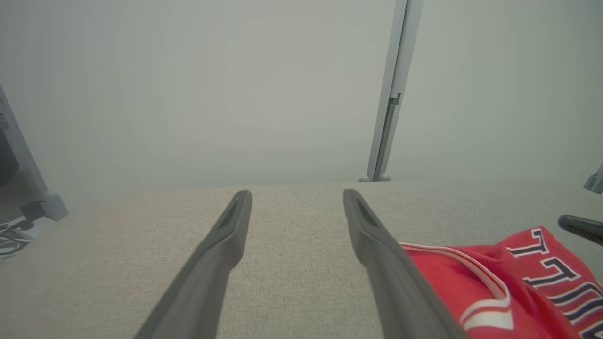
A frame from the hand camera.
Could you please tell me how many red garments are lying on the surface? There is one red garment on the surface.
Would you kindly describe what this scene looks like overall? A two-fingered gripper reaches over a plain beige-grey surface, with a pale wall or panel behind it and a metal upright standing near the back. A piece of red fabric with white trim and dark lettering lies at the lower right. Some cables and a metal frame are visible at the left edge.
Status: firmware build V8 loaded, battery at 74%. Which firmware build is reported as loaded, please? Build V8
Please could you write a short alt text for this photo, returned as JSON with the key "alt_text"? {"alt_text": "Two dark gripper fingers above a pale tabletop, with red lettered fabric at the lower right"}
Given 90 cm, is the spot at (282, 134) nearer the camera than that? yes
